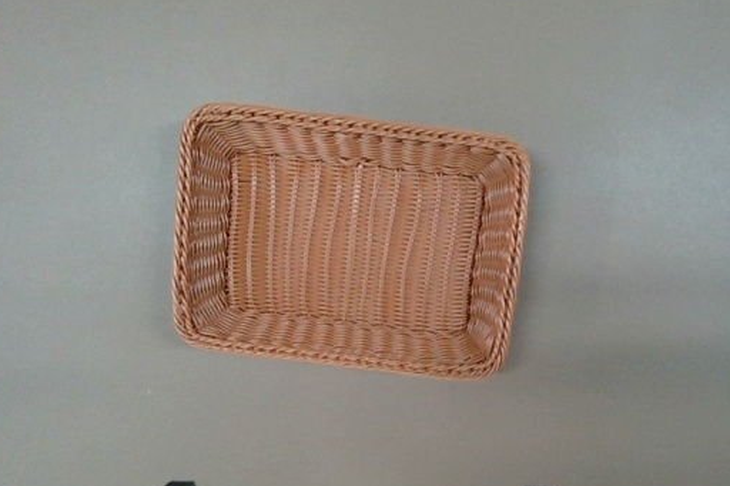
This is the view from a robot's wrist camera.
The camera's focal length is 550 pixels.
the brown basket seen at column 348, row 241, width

242 mm

